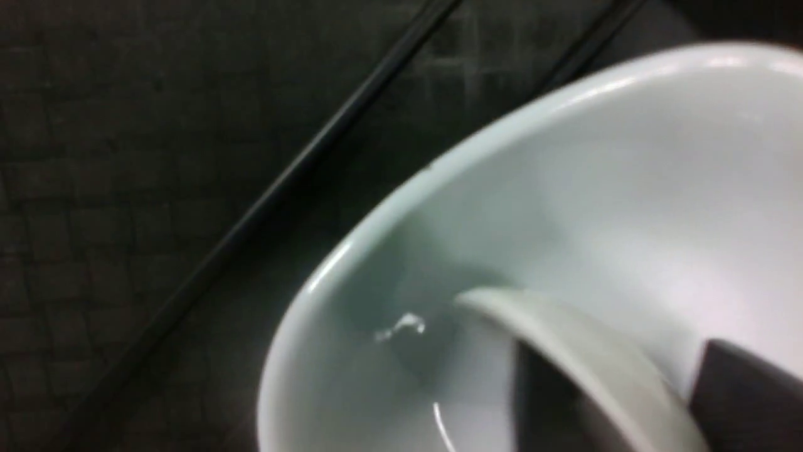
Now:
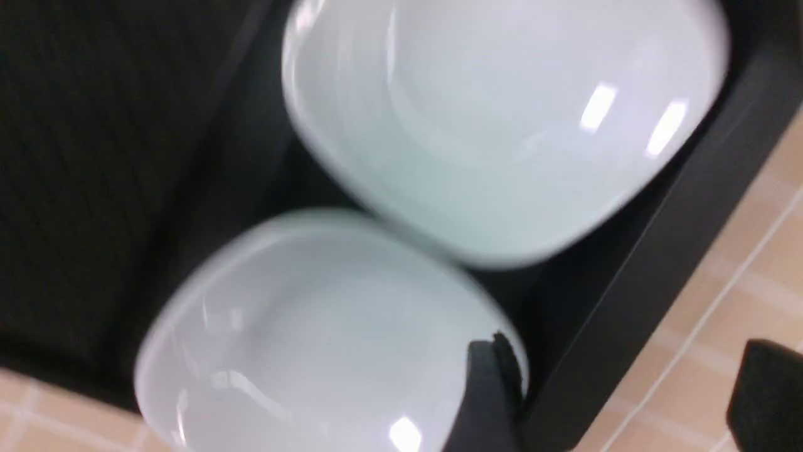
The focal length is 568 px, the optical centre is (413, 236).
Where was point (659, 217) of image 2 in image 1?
out of view
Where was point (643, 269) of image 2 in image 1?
out of view
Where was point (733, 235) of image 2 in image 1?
out of view
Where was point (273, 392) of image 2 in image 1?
out of view
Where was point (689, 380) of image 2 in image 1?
out of view
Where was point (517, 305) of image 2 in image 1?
out of view
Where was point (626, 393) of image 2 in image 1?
out of view
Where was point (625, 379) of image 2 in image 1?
out of view
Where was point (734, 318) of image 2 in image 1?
out of view
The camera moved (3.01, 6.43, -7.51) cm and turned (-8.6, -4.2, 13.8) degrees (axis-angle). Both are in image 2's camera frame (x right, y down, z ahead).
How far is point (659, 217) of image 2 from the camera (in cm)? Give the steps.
Match in image 1: out of view, so can't triangulate
Depth by eye ≈ 19.7 cm
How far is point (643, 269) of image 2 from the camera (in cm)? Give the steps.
Match in image 1: out of view, so can't triangulate
Depth by eye ≈ 20.2 cm
